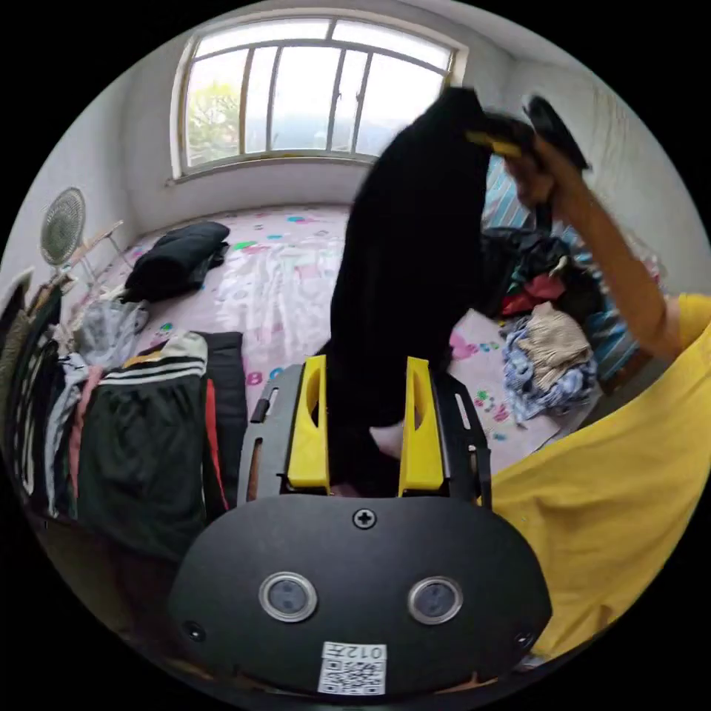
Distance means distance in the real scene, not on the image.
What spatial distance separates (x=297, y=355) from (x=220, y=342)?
0.248m

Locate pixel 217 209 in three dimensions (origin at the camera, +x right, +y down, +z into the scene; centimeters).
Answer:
(-135.6, -144.7, 138.5)

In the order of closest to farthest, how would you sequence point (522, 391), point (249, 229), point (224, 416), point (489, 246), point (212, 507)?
point (212, 507), point (224, 416), point (522, 391), point (489, 246), point (249, 229)

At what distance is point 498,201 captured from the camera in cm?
101.5

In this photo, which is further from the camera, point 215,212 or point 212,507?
point 215,212

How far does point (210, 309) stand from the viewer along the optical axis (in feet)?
2.221

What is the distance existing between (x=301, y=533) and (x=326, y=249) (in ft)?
4.116

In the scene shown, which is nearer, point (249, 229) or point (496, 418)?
point (496, 418)

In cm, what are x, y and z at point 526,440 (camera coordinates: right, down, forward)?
(50.9, 23.9, 48.6)

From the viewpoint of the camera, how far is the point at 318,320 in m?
0.695

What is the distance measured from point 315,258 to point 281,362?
0.690 metres

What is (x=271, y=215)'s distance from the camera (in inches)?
58.00

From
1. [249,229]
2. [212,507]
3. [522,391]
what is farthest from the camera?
[249,229]

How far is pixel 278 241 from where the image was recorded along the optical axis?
1096 mm

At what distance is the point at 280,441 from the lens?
0.073 metres

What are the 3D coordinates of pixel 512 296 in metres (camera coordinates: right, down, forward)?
(0.718, -0.304, 0.789)

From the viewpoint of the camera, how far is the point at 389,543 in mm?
41

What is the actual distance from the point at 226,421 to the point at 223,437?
3.8cm

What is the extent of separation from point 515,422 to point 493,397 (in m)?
0.108

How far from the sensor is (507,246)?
0.789 meters

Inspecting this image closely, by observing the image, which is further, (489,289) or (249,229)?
(249,229)

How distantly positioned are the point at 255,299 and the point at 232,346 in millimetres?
272

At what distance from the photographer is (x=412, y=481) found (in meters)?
0.063
